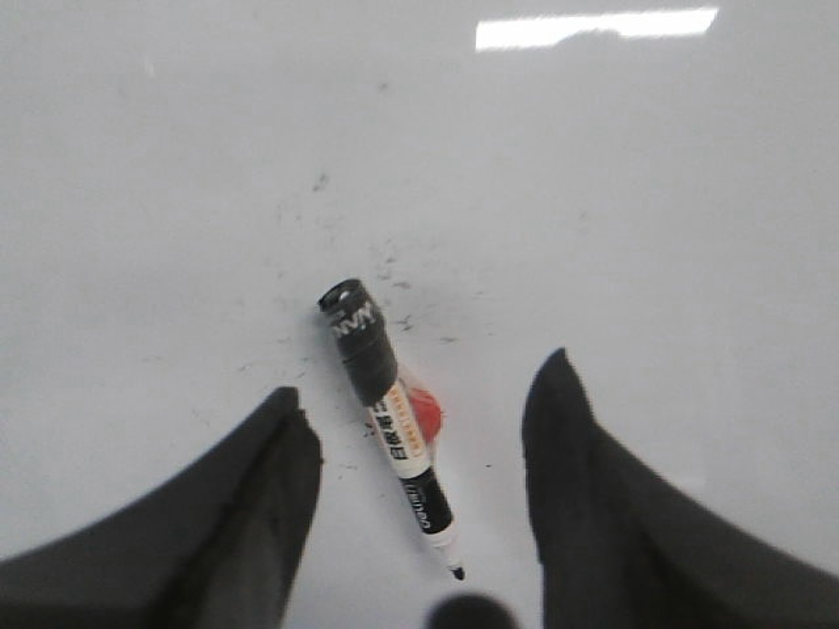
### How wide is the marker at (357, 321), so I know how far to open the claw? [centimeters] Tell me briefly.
Looks like 1.7 centimeters.

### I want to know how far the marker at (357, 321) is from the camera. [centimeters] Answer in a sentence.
It's 22.7 centimeters away.

